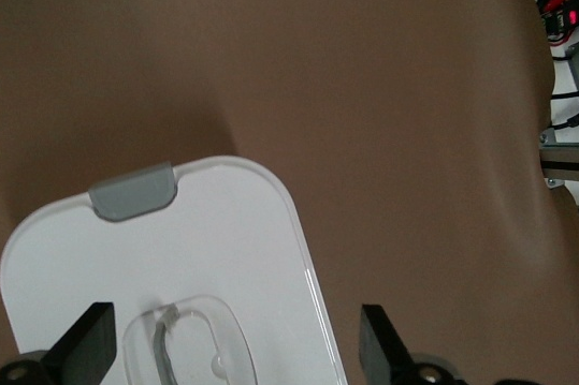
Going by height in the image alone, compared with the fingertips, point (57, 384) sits lower.
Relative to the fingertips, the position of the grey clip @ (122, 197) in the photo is higher.
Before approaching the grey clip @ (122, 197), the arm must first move 10 cm to the left and 3 cm up.
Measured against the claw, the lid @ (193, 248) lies left.
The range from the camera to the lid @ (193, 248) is 33 cm.
